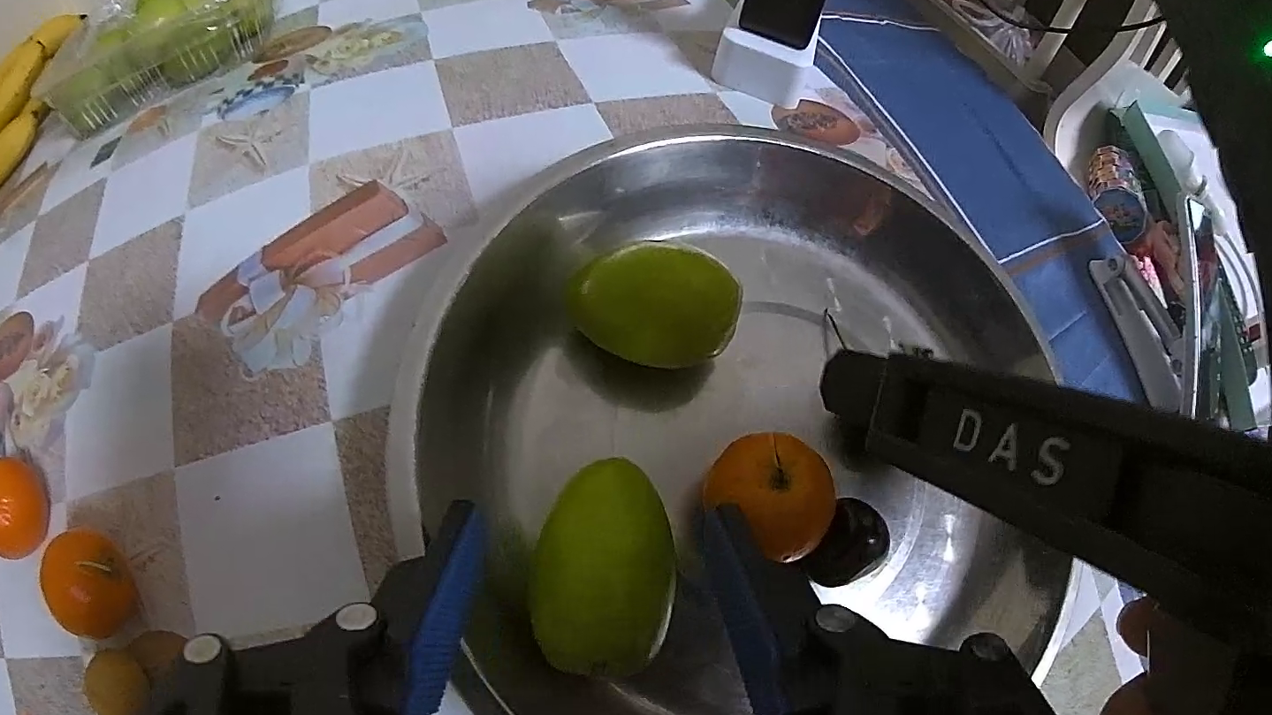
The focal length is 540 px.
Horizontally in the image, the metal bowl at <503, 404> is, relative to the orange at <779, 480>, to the left.
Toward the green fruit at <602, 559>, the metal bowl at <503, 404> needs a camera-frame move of 2.9 cm right, 3.2 cm down and 4.5 cm back.
